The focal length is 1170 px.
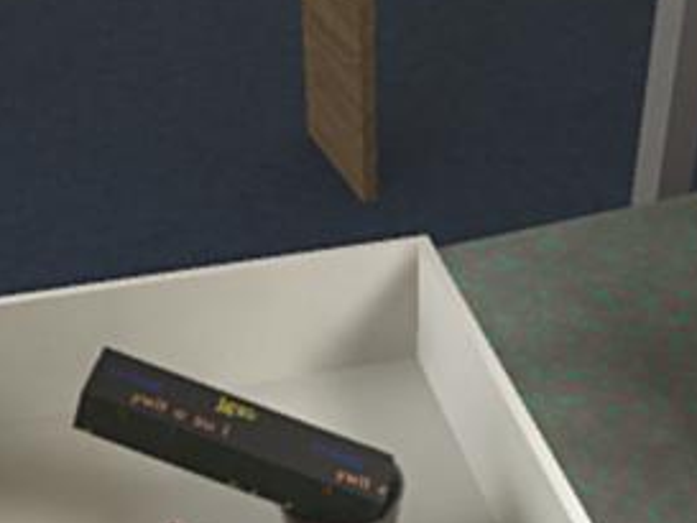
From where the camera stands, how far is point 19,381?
0.945 meters

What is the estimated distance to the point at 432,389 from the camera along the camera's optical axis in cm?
98.7

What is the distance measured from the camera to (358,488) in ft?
2.409

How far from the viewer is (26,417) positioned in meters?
0.965

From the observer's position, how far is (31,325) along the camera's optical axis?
3.019ft

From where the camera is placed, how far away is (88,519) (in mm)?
862

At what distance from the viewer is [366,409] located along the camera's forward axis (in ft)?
3.170

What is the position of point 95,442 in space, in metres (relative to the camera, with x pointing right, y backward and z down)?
(-0.207, -0.938, 0.149)

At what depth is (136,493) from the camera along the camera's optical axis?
0.885 meters

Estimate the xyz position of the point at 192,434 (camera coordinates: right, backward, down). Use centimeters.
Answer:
(-9.8, -72.6, 11.0)

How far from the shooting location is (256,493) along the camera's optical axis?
0.749 meters
